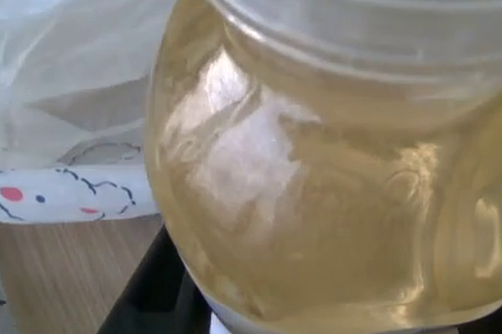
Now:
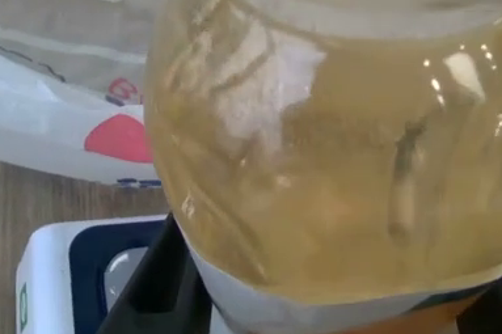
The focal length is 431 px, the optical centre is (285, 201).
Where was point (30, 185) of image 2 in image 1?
[155, 222]
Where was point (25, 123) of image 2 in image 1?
[149, 196]
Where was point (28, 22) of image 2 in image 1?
[104, 123]
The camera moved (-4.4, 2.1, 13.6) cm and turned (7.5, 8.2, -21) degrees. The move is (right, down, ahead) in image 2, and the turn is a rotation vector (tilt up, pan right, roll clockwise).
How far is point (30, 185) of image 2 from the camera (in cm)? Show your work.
In image 1: (155, 222)
Lens distortion: small
Without the rotation = (155, 222) rotated by (-7.5, -8.2, 21) degrees = (75, 218)
Parallax in x = 75 - 30 = 45 px
Pixels from centre = 75 - 285 = -210 px
Depth = (focal length * move right - pixels from centre * move ahead) / parallax = (431 * (-4.4) - (-210) * 13.6) / 45 = (-1896.4 - (-2856)) / 45 = 959.6 / 45 = 21.3 cm
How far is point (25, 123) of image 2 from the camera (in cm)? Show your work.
In image 1: (149, 196)
Lens distortion: small
Without the rotation = (149, 196) rotated by (-7.5, -8.2, 21) degrees = (80, 190)
Parallax in y = 190 - 123 = 67 px
Pixels from centre = 190 - 201 = -11 px
Depth = (focal length * move down - pixels from centre * move ahead) / parallax = (431 * 2.1 - (-11) * 13.6) / 67 = (905.1 - (-149.6)) / 67 = 1054.7 / 67 = 15.7 cm
